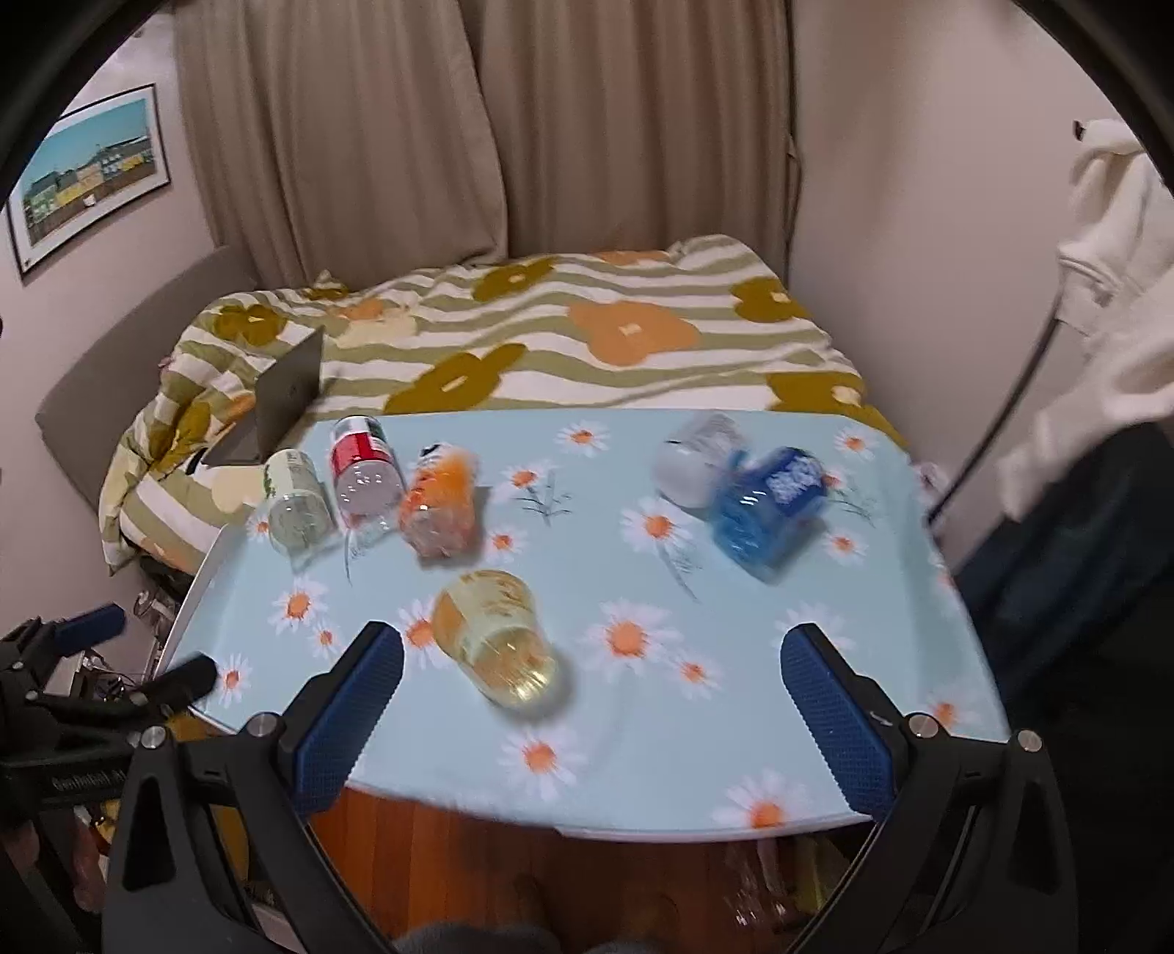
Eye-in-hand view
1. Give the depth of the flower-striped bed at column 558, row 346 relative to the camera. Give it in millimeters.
873 millimeters
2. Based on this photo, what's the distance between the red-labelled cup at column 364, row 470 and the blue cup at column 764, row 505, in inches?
13.0 inches
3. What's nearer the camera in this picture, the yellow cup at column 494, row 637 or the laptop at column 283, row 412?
the yellow cup
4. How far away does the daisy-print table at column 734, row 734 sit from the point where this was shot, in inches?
9.8 inches
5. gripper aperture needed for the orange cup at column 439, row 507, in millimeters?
59 millimeters
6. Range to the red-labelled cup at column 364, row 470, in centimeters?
36.4 centimeters
